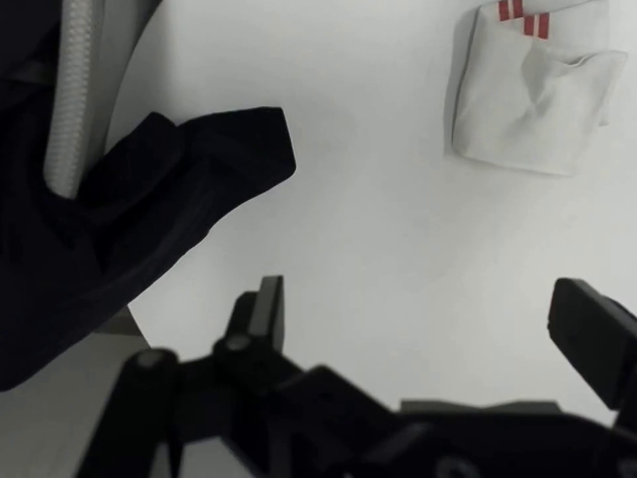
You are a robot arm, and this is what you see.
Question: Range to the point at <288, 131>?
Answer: I'd estimate 58.1 centimetres.

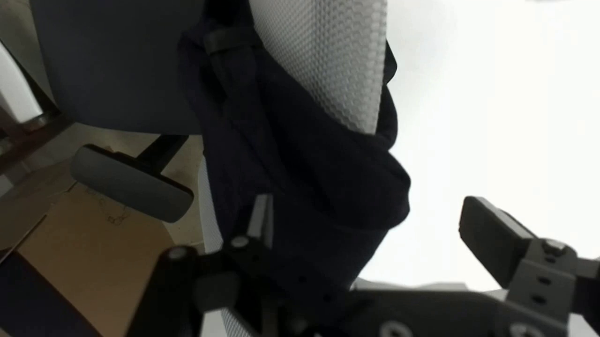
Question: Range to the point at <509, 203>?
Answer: I'd estimate 61.4 centimetres.

